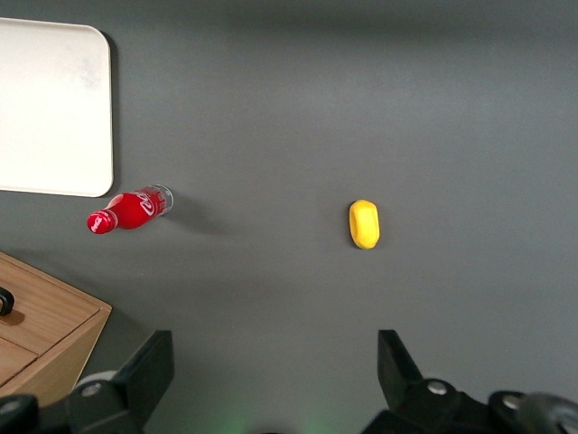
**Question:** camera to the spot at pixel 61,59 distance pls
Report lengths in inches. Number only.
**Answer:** 21.5

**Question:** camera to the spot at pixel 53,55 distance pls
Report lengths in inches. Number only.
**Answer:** 21.5

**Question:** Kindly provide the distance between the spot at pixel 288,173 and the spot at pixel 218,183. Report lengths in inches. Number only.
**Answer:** 4.7

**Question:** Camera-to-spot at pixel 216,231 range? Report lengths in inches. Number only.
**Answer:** 23.7

